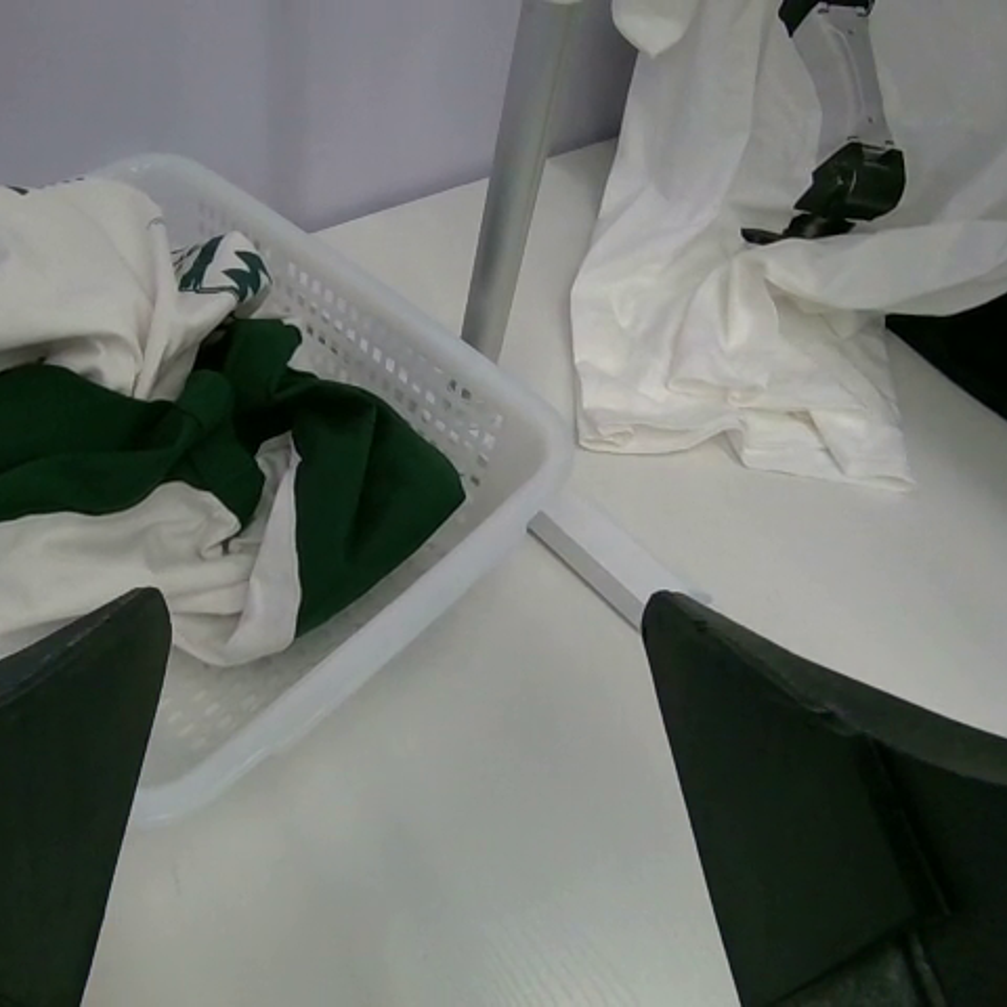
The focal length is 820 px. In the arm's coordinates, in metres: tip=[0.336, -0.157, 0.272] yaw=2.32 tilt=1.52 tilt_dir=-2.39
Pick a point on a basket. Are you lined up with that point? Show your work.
Basket: pixel (370, 340)
Going straight down, the gripper lands at: (397, 916)
Gap right in the image: about -0.023 m
Gap up in the image: about 0.267 m
Image right, in the arm's axes = (cos(yaw), sin(yaw)) = (cos(2.32), sin(2.32)) = (-0.681, 0.732)
Image up, in the arm's axes = (-sin(yaw), cos(yaw)) = (-0.732, -0.681)
Move = gap right * image right + gap up * image up = -0.023 * (-0.681, 0.732) + 0.267 * (-0.732, -0.681) = (-0.180, -0.199) m
Target = tip + move = (0.336, -0.157) + (-0.180, -0.199) = (0.156, -0.356) m
Distance to move = sqrt((-0.180)^2 + (-0.199)^2) = 0.268 m
Lined up (within 0.02 m)? 0.268 >= 0.02, so no
